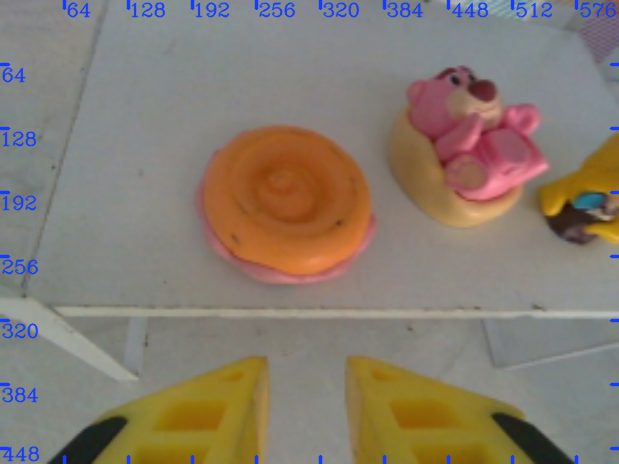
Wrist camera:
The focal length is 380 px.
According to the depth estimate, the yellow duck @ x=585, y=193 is 151 millimetres from the camera.
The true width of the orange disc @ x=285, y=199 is 58 millimetres.
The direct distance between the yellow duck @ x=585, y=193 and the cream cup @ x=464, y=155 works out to 60 millimetres.
